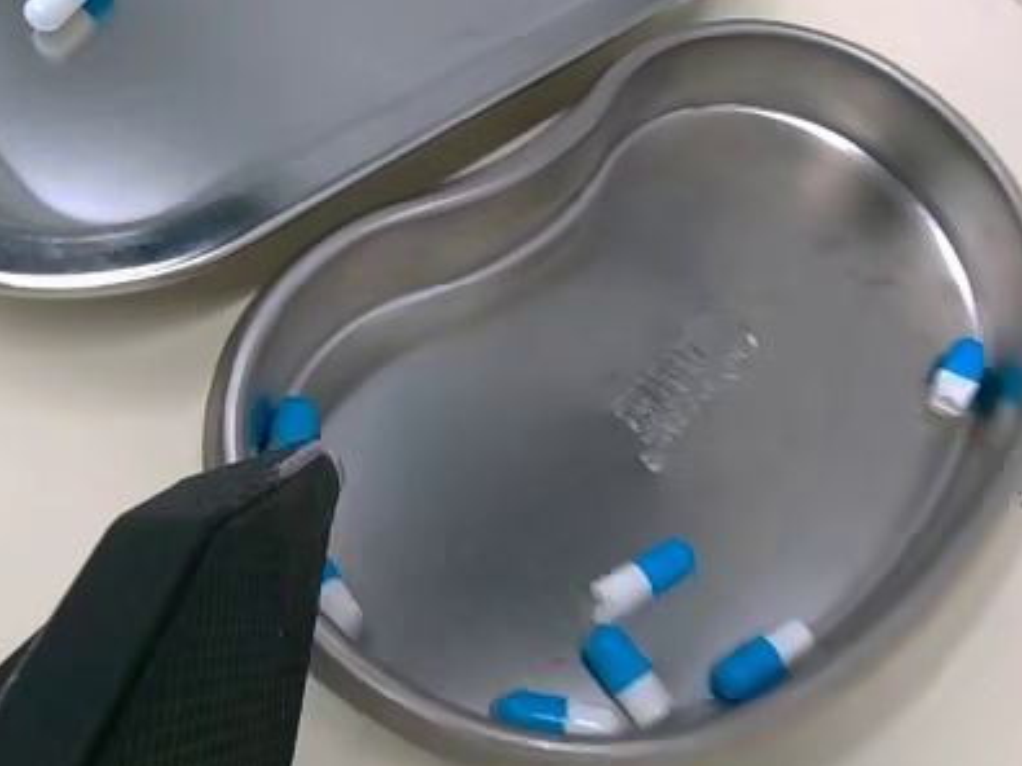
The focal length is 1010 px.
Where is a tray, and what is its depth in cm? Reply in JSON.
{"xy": [671, 324], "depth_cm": 21.3}
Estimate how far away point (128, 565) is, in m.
0.070
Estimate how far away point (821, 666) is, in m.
0.169
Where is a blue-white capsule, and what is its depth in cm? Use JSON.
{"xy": [761, 661], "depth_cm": 17.2}
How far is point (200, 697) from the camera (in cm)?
6.8
